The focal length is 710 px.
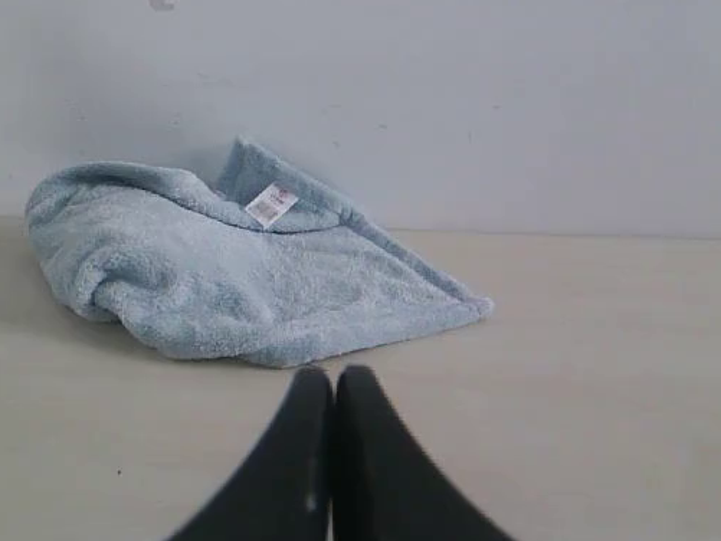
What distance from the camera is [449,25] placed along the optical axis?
0.61 m

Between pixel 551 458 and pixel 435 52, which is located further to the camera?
pixel 435 52

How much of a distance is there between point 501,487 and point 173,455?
189mm

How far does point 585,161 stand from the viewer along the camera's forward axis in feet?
2.12

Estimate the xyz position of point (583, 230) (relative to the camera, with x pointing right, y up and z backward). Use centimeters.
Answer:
(21.0, 3.8, -67.6)

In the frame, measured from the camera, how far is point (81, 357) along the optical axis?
0.52 m

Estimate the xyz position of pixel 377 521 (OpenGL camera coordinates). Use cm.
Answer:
(0.2, -2.6, -7.5)

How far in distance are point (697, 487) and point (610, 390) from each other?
8.4cm

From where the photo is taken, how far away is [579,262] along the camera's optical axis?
0.63 m

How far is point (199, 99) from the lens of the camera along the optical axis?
68.8 cm

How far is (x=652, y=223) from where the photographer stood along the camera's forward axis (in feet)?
2.17

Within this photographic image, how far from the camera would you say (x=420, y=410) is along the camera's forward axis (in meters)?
0.45

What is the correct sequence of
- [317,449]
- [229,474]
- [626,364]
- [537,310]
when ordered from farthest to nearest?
[537,310]
[626,364]
[229,474]
[317,449]

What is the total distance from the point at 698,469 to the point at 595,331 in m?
0.14

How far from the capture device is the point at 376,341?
1.711 ft

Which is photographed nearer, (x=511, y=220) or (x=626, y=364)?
(x=626, y=364)

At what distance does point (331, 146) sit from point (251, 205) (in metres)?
0.11

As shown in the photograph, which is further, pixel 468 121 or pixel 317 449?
pixel 468 121

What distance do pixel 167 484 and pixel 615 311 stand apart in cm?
34.9

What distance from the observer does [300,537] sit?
71 millimetres

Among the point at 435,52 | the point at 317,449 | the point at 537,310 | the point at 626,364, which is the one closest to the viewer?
the point at 317,449

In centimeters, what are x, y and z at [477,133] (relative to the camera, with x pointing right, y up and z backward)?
(10.7, 12.7, -65.0)

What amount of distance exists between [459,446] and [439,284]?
0.673 ft
